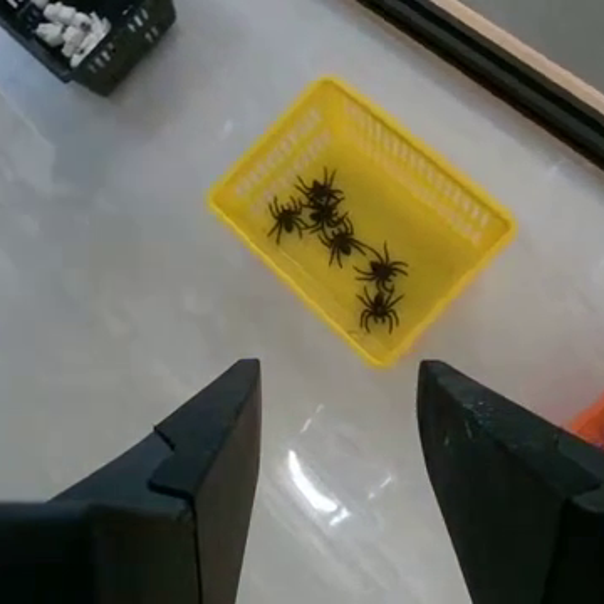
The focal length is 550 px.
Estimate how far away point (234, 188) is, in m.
0.36
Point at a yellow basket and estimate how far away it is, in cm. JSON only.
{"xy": [421, 212], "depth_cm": 35.6}
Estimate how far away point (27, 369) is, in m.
0.40
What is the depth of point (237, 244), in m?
0.39
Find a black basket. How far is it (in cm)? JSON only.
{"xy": [96, 72], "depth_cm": 41.2}
